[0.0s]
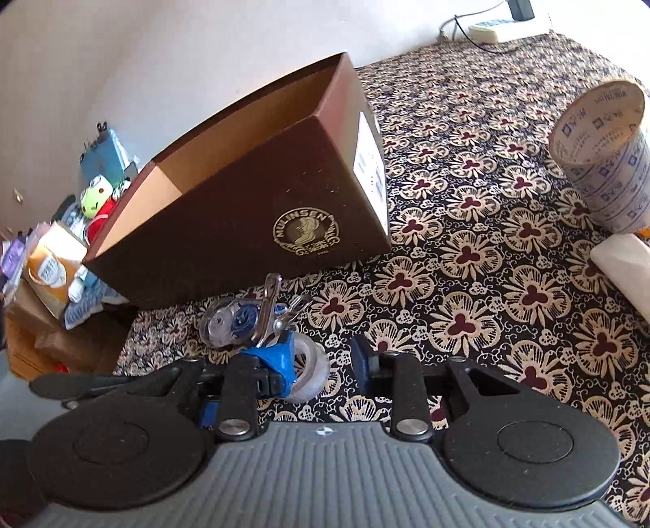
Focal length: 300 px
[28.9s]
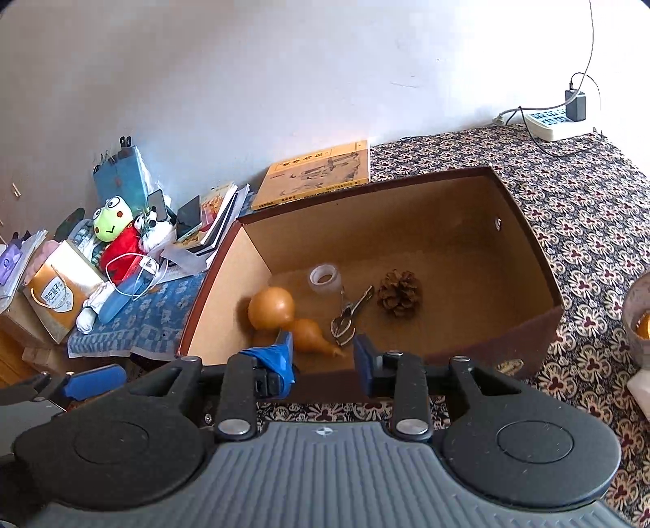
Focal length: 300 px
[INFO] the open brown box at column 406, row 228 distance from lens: 13.6in.
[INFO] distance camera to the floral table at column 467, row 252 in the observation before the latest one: 6.9in.
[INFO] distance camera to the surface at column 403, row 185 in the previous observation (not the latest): 9.7in.
